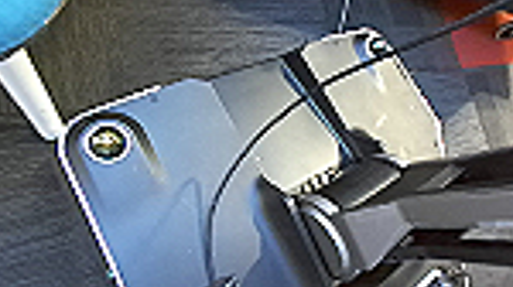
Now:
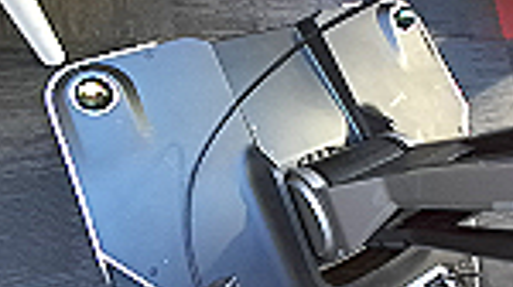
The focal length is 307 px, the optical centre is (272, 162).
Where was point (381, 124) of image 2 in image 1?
[372, 147]
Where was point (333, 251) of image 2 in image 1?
[350, 270]
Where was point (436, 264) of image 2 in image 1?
[431, 270]
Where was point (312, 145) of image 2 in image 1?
[311, 170]
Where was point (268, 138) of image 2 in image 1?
[271, 168]
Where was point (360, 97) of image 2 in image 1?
[350, 122]
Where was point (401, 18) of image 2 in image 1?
[375, 48]
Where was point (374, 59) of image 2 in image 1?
[356, 86]
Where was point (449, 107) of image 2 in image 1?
[424, 124]
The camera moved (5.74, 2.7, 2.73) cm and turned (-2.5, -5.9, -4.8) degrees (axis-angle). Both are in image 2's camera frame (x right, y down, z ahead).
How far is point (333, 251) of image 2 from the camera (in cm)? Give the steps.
Same point in image 1: (350, 270)
Lens distortion: small
With the camera's turn undone = (350, 270) rotated by (2.5, 5.9, 4.8) degrees = (374, 266)
Parallax in x = 374 - 333 = 41 px
Pixels from centre = 374 - 272 = 102 px
Depth = (focal length * move right - pixels from centre * move ahead) / parallax = (307 * 5.74 - 102 * 2.73) / 41 = (1762.18 - 278.46) / 41 = 1483.72 / 41 = 36.2 cm
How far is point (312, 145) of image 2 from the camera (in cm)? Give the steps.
Same point in image 1: (311, 170)
Lens distortion: small
With the camera's turn undone = (311, 170) rotated by (2.5, 5.9, 4.8) degrees = (343, 161)
Parallax in x = 343 - 312 = 31 px
Pixels from centre = 343 - 272 = 71 px
Depth = (focal length * move right - pixels from centre * move ahead) / parallax = (307 * 5.74 - 71 * 2.73) / 31 = (1762.18 - 193.83) / 31 = 1568.35 / 31 = 50.6 cm
